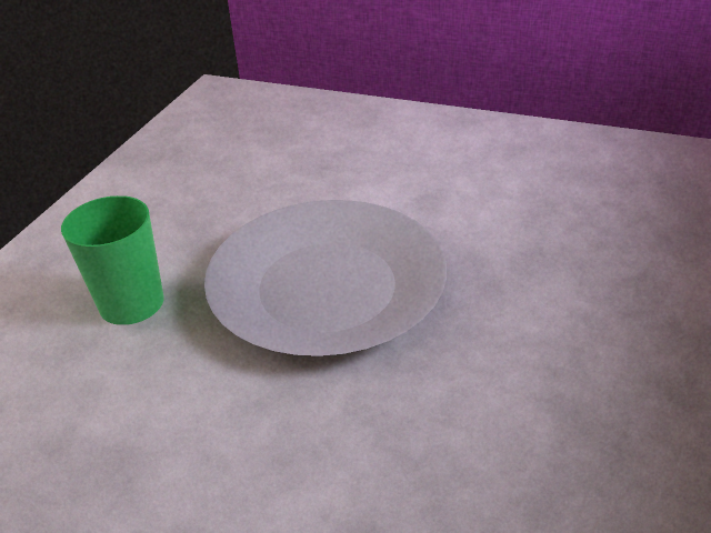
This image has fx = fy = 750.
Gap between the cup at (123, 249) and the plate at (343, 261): 1.7 inches
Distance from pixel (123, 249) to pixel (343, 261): 8.5 inches
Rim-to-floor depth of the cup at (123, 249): 3.7 inches
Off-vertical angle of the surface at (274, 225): 63°
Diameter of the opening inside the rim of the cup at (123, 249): 2.8 inches
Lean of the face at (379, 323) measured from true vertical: 68°
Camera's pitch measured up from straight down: 51°
